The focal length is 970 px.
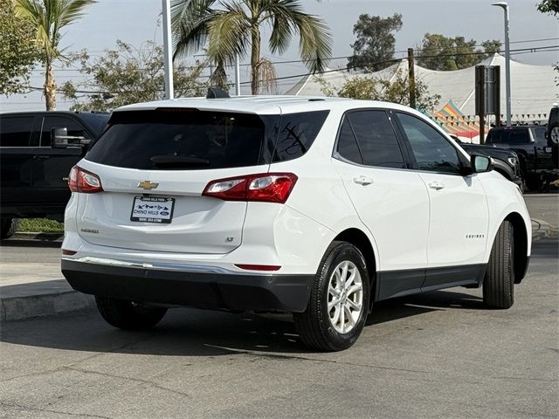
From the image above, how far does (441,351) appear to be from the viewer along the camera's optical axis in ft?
23.0

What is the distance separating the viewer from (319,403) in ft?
18.2

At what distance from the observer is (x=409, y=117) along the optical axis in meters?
8.09

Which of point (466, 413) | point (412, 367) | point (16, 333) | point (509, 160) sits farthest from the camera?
point (509, 160)

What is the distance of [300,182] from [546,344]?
232 cm

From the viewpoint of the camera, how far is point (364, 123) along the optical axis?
24.6ft

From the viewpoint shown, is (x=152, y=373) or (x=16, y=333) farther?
(x=16, y=333)

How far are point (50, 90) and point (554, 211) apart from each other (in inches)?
473

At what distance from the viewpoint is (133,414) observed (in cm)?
532

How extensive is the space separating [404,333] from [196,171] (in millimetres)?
2325

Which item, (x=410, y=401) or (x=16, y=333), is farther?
(x=16, y=333)

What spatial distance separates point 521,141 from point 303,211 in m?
23.4

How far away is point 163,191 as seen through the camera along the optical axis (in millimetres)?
6578

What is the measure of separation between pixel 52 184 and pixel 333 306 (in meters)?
8.86

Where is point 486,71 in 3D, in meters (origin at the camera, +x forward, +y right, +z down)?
(25.64, 5.43, -3.64)

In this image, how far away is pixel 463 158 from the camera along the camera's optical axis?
27.7 feet

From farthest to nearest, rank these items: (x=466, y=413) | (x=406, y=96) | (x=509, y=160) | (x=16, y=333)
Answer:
(x=406, y=96), (x=509, y=160), (x=16, y=333), (x=466, y=413)

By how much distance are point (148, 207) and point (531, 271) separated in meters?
6.11

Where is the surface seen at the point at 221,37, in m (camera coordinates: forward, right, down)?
(21.48, -1.28, -3.78)

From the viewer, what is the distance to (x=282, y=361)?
21.7 feet

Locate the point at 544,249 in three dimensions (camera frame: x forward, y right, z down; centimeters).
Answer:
(1395, 379, 57)

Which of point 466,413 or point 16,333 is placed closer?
point 466,413

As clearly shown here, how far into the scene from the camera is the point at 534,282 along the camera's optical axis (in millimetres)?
10453
